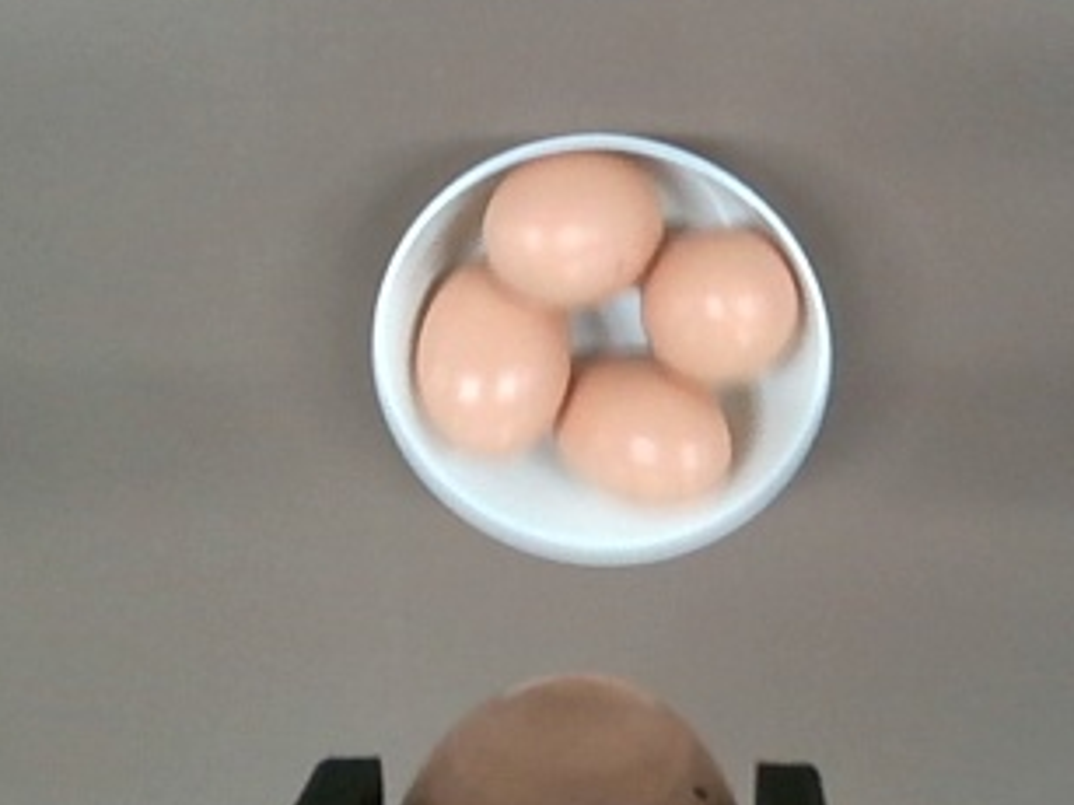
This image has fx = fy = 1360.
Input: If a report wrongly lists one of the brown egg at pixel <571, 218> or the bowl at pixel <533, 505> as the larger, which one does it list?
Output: The brown egg
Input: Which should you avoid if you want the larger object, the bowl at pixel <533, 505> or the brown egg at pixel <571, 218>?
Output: The brown egg
